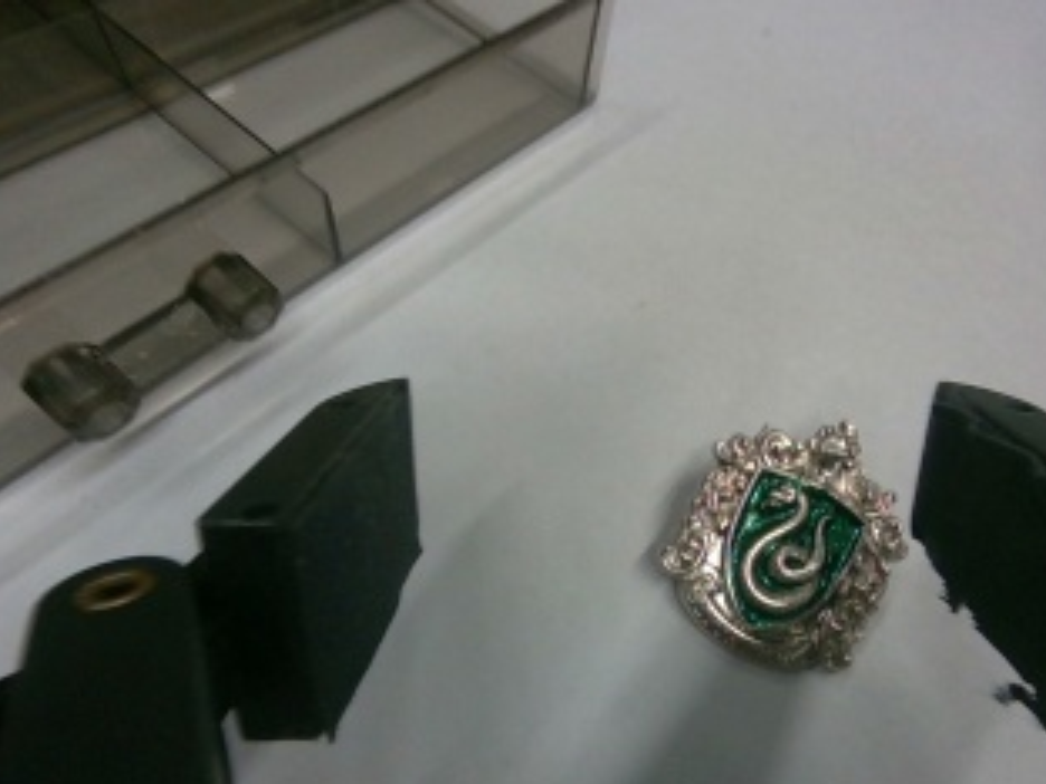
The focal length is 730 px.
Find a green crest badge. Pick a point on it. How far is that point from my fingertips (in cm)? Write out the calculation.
Where the fingertips would meet: at (662, 450), depth ≈ 11.4 cm
Green crest badge: at (786, 547), depth ≈ 11.3 cm
Forward = object depth − fingertip depth = 11.3 − 11.4 = -0.1 cm
Right of the fingertips ≈ 1.9 cm
Down from the fingertips ≈ 1.5 cm
Total distance = √(forward² + right² + down²) = √((-0.1)² + 1.9² + 1.5²) = 2.4 cm
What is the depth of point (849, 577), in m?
0.112
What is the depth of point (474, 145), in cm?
15.0
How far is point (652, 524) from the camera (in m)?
0.122
